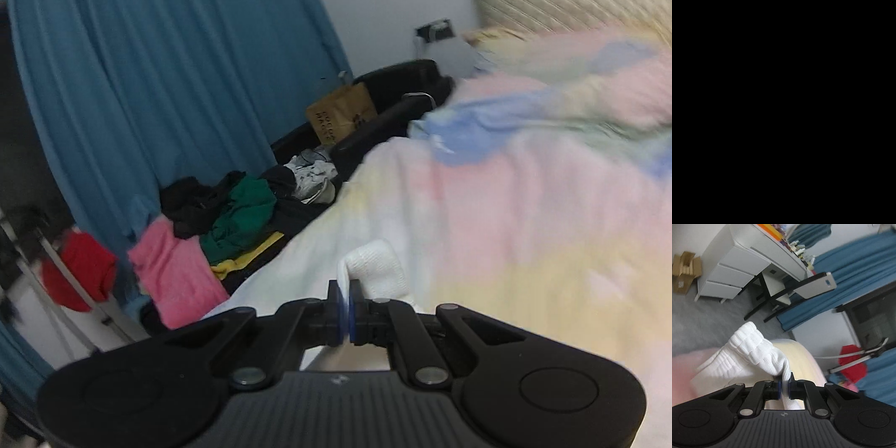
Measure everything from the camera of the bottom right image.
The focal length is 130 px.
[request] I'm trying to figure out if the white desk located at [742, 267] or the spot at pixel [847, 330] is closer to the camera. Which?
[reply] It looks like the white desk located at [742, 267] is nearer.
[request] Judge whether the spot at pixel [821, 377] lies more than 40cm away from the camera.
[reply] yep
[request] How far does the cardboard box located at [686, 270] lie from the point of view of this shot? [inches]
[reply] 27.7in.
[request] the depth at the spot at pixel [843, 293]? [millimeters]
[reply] About 1552mm from the camera.
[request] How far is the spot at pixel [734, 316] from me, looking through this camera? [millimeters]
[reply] Roughly 1277mm.
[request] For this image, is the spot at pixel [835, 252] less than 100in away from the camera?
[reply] yep
